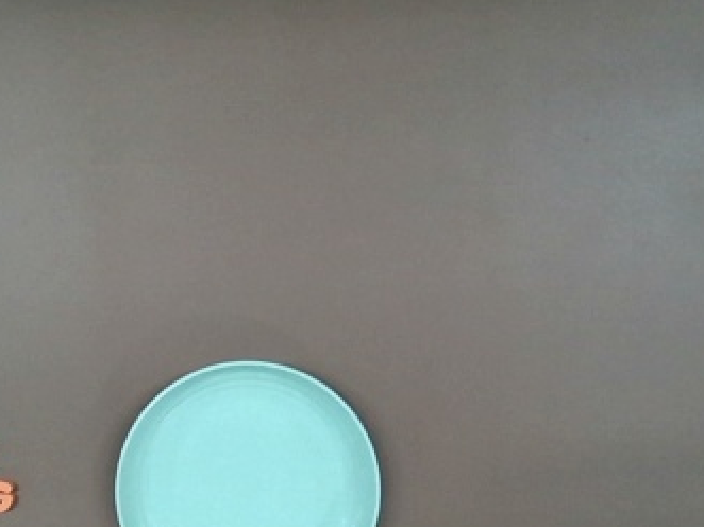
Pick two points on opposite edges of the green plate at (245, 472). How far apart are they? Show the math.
Real size ≈ 19.9 cm
Opposite edges: (115, 490), (379, 490)
Apparent size = 379 − 115 = 264 px
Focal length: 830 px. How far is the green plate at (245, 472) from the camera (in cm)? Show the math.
Depth = focal length × real size ÷ apparent size = 830 × 19.9 ÷ 264 = 62.6 cm
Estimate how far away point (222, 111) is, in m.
0.619
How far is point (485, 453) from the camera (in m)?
0.638
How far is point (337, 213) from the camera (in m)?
0.625
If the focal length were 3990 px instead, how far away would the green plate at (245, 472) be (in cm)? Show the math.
Depth = focal length × real size ÷ apparent size = 3990 × 19.9 ÷ 264 = 300.8 cm
